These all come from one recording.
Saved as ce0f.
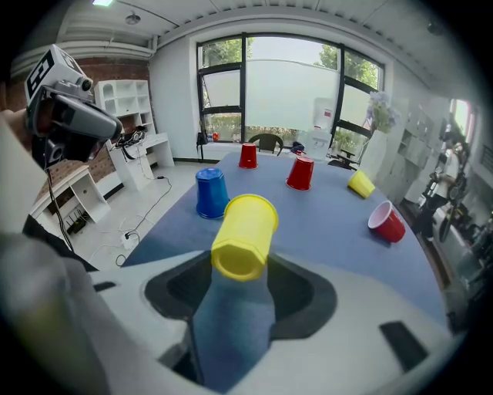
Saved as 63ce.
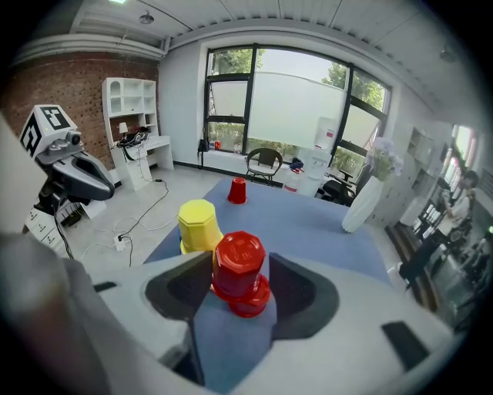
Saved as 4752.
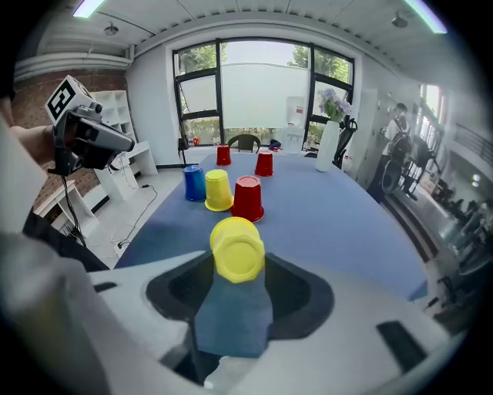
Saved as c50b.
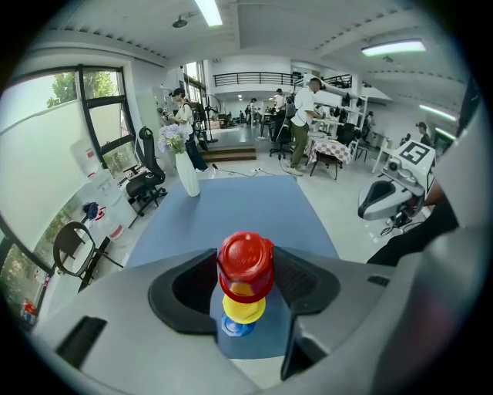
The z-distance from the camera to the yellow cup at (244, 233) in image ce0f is 9.5 centimeters.
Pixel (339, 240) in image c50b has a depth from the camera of 107.1 centimeters.
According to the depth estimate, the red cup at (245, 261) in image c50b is 9.2 centimeters from the camera.
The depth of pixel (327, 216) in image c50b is 135.1 centimeters.
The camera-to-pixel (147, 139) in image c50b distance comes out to 118.6 centimeters.
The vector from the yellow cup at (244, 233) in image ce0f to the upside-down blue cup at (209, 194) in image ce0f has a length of 11.8 centimeters.
